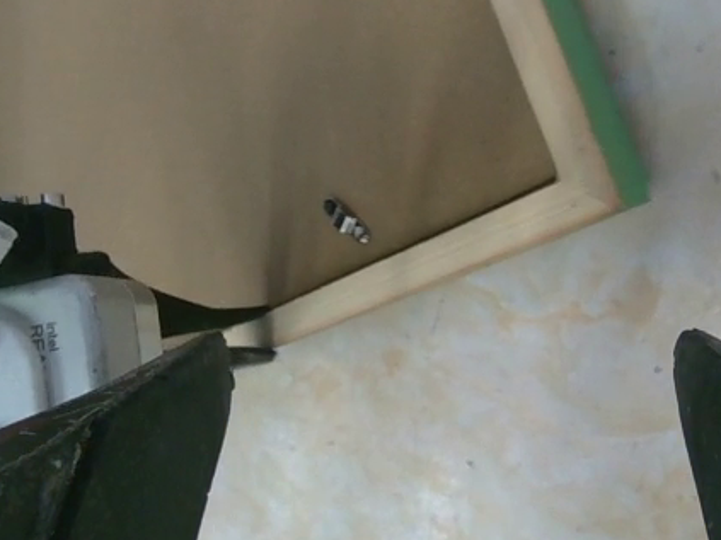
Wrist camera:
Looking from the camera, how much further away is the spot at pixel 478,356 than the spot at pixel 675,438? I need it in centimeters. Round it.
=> 5 cm
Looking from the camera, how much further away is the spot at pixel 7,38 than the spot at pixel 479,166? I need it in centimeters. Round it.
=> 22 cm
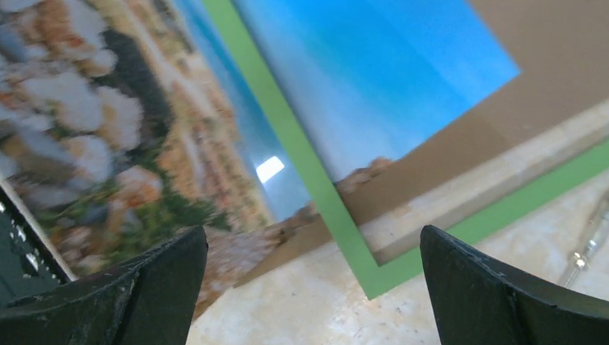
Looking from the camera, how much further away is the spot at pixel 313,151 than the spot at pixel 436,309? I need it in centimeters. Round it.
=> 18 cm
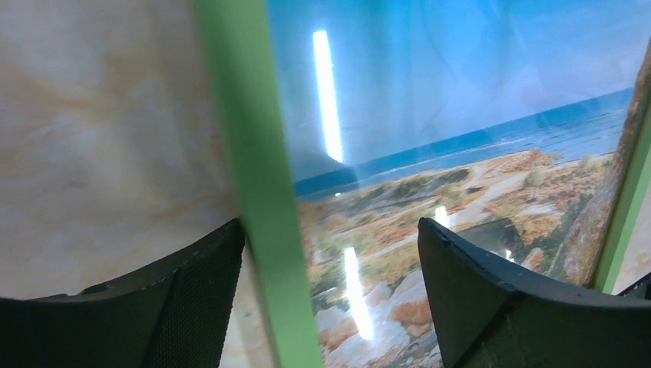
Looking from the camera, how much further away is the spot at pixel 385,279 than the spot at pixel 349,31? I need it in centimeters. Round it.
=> 7 cm
